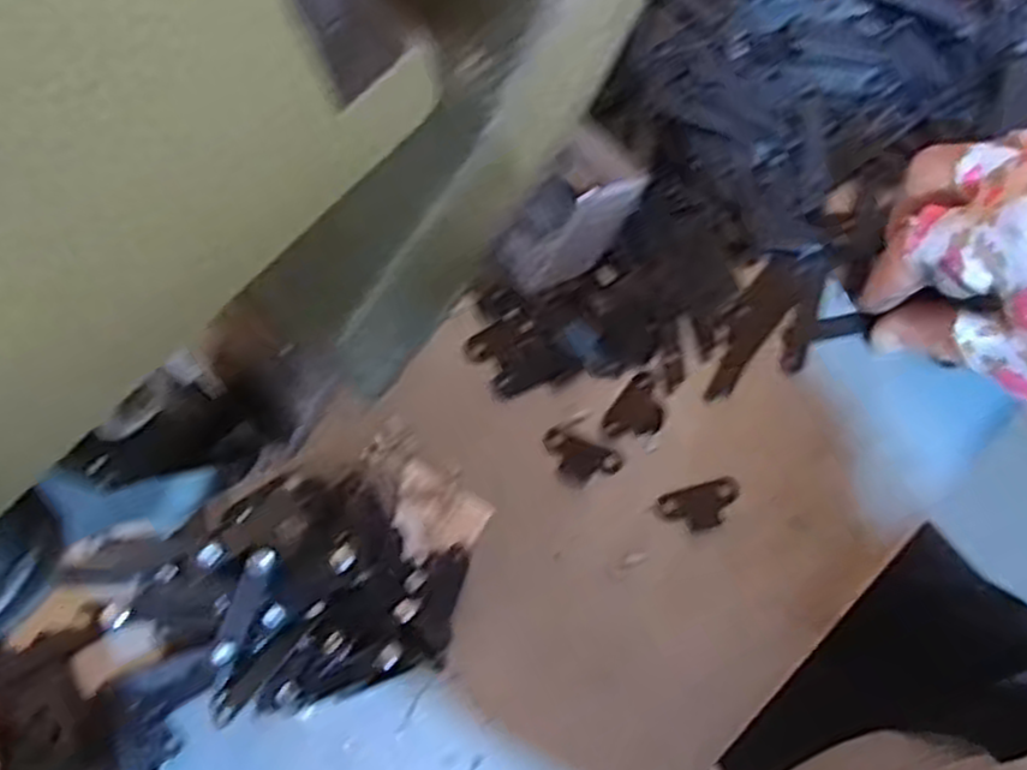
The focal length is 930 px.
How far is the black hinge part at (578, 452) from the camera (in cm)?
33.4
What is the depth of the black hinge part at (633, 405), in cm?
33.7
